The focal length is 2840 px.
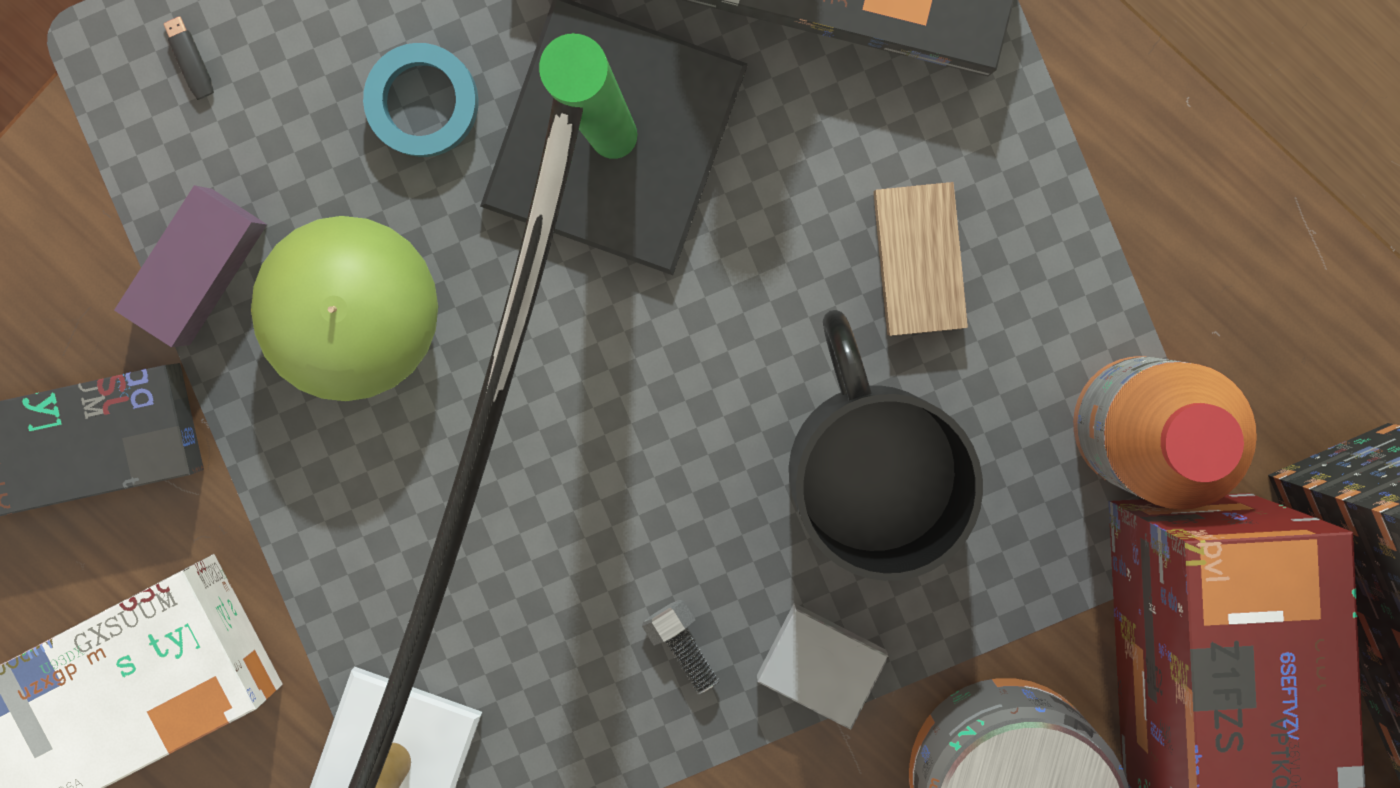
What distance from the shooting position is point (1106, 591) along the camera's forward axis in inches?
49.51

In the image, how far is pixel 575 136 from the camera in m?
0.91

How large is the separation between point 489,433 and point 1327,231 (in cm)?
41.7

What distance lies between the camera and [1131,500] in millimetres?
1251

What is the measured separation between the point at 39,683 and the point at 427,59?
0.31 meters

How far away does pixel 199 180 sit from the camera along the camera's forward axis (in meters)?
1.25

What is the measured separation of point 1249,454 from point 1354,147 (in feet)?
3.56

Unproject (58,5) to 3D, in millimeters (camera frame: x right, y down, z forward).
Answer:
(-487, -295, 2160)

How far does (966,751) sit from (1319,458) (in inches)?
8.59

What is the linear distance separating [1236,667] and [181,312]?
46.7cm

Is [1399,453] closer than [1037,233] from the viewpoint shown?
Yes

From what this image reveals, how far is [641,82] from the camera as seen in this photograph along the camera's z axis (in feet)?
4.05

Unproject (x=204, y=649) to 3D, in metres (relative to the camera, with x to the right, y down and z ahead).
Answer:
(-0.206, 0.106, 1.183)

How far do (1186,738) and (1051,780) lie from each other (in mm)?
87

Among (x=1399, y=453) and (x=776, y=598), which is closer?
(x=1399, y=453)

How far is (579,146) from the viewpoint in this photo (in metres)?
1.24

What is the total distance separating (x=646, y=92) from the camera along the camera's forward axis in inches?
48.62

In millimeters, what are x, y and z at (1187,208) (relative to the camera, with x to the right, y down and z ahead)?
(215, -82, 1251)

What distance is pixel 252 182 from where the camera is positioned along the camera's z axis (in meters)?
1.25

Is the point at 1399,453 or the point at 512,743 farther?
the point at 512,743

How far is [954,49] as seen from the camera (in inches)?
47.68
